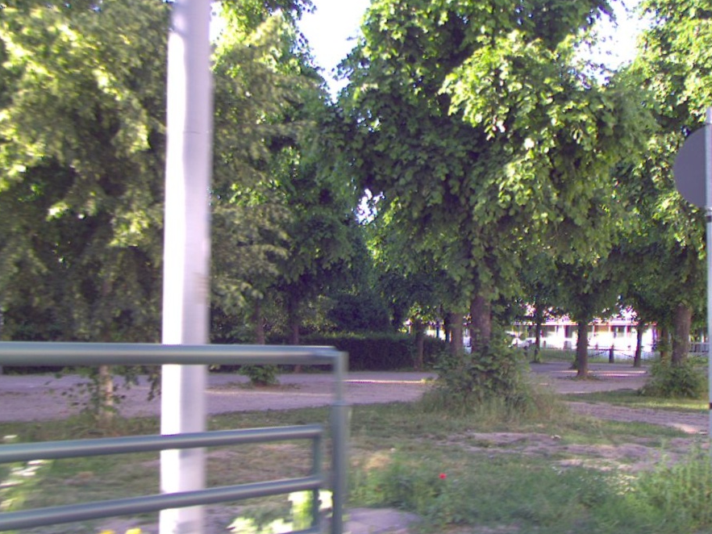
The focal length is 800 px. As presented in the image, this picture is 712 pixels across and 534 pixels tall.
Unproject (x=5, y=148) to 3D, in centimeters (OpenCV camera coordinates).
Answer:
(-333, -108, 758)

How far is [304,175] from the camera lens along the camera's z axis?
62.8 feet

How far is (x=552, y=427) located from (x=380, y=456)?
4319 mm

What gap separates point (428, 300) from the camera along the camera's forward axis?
30947mm

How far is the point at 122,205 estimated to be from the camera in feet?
28.1

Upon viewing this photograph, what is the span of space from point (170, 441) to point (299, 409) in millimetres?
4250

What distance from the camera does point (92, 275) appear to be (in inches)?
368

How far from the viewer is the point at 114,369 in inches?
381

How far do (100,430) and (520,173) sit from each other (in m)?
6.88

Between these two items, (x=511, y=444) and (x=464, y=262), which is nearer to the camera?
(x=511, y=444)

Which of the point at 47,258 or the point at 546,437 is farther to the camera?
the point at 546,437

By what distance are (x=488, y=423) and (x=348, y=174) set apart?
208 inches

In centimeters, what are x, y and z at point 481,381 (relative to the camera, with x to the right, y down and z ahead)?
(214, 189, 1366)

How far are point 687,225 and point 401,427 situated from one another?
367 inches

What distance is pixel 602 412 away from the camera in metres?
15.0

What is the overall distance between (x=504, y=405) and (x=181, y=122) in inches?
406

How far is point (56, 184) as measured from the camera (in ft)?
30.5

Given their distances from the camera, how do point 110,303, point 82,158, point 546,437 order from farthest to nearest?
point 546,437 → point 110,303 → point 82,158

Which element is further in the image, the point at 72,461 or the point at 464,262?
the point at 464,262

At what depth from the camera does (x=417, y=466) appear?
7.50 m

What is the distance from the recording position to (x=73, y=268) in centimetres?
902

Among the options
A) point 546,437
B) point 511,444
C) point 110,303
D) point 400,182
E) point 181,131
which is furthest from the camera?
point 400,182

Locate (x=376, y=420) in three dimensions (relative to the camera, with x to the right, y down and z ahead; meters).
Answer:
(0.29, 2.18, 11.70)
